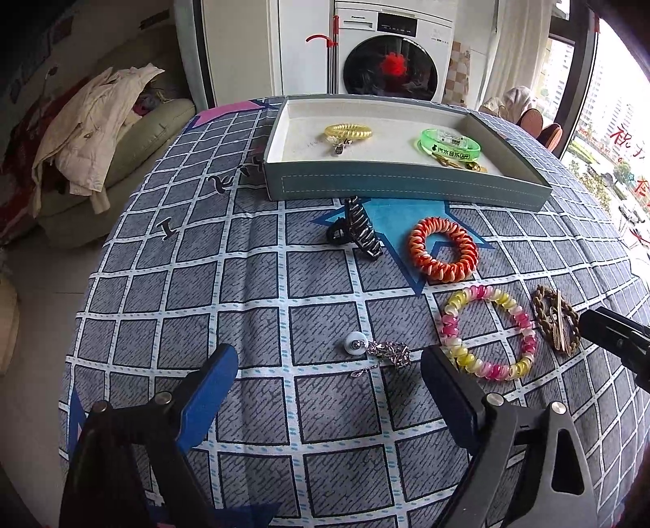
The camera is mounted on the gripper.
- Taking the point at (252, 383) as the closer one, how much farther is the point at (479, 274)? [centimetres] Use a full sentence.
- Along the optical axis, the point at (479, 274) is offset behind the point at (252, 383) by 4.0 cm.
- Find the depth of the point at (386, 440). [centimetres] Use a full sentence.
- Looking through the camera, the point at (386, 440) is about 9.8 cm away.
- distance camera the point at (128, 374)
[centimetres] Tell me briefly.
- The depth of the point at (128, 374) is 11.2 cm.
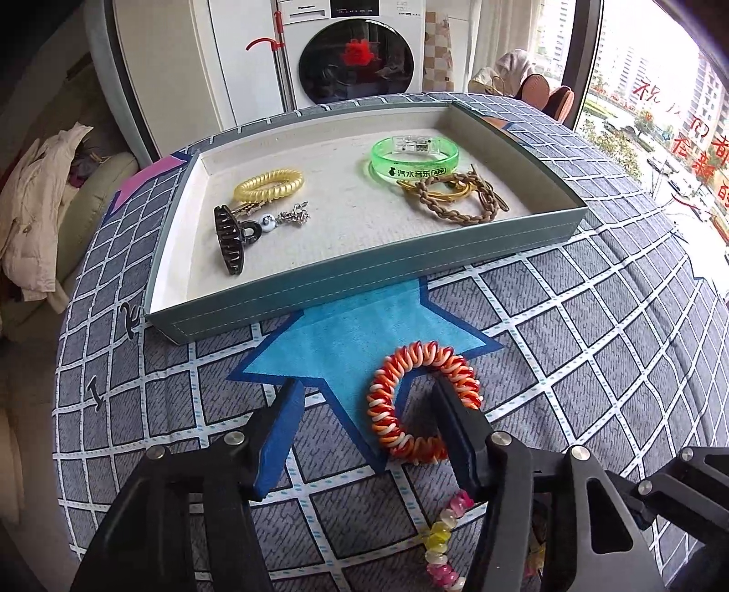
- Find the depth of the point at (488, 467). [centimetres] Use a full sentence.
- Looking through the camera, the point at (488, 467) is about 6.7 cm away.
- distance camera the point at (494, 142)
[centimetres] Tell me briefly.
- The depth of the point at (494, 142) is 22.0 cm.
